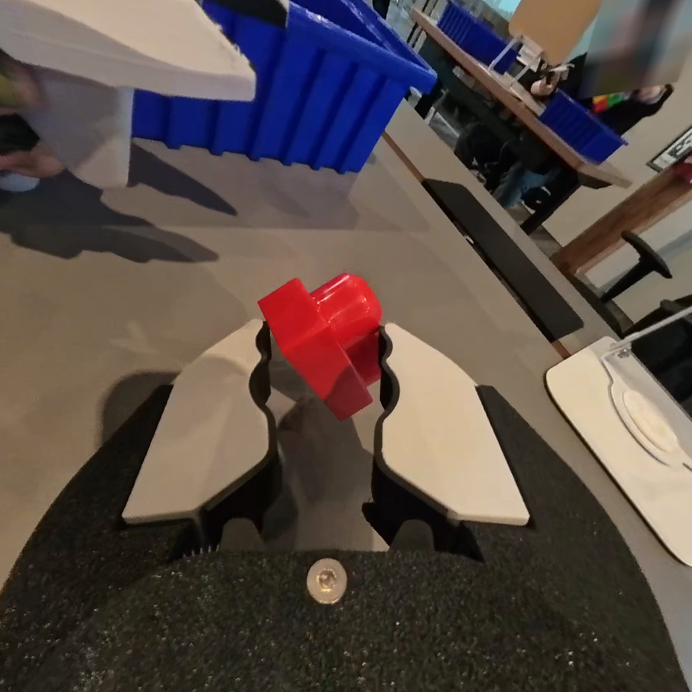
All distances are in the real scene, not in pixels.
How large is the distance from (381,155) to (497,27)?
4.563 meters

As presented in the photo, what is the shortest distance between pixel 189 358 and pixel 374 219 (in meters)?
0.232

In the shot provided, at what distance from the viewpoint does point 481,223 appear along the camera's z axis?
44.9 cm

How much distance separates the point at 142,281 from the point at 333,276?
0.408 ft

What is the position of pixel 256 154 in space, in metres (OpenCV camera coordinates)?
(-0.074, -0.157, 0.271)

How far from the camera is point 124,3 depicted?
71mm

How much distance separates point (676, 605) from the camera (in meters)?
0.229

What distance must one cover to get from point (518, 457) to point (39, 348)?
17.2 cm

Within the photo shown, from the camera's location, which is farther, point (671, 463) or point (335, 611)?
point (671, 463)

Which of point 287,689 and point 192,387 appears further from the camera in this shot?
point 192,387

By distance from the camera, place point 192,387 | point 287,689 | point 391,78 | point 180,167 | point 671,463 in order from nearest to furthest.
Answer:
1. point 287,689
2. point 192,387
3. point 180,167
4. point 391,78
5. point 671,463

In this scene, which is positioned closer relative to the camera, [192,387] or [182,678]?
[182,678]

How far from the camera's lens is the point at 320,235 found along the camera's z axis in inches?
10.44

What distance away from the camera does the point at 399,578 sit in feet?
0.160

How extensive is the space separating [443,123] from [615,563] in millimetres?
4831

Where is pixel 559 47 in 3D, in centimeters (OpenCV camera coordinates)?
(84.6, -119.1, 140.1)

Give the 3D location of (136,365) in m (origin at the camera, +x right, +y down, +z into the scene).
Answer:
(-0.094, 0.009, 0.144)

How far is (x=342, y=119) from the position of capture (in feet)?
0.953

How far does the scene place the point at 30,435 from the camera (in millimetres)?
113

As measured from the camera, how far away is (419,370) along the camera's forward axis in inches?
3.89

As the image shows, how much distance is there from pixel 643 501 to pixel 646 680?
0.302 meters

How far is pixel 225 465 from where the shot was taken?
0.224ft

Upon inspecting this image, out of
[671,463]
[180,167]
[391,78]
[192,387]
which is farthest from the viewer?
[671,463]
